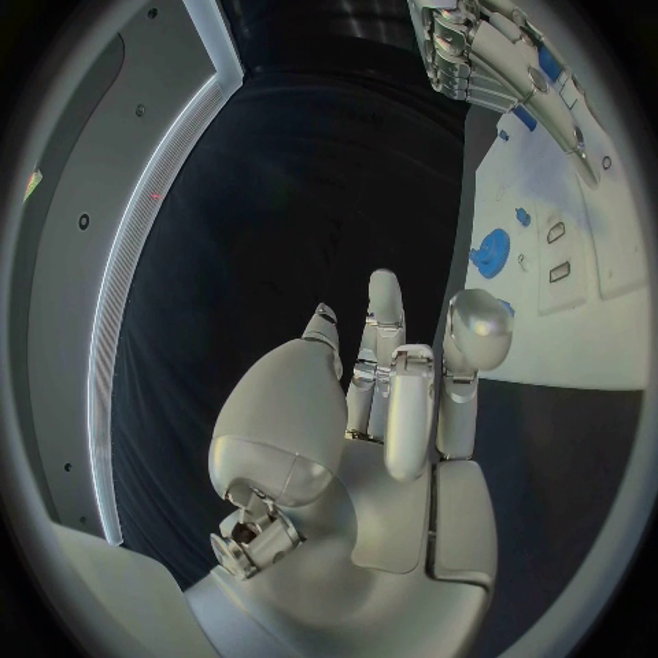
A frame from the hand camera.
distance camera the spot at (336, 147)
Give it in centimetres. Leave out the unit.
68.2
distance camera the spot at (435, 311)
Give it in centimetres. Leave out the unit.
57.1
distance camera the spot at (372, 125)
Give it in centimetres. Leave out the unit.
66.4
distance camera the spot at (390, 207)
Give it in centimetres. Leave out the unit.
62.8
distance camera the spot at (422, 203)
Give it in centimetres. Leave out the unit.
61.0
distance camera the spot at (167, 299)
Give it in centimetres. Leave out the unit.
76.7
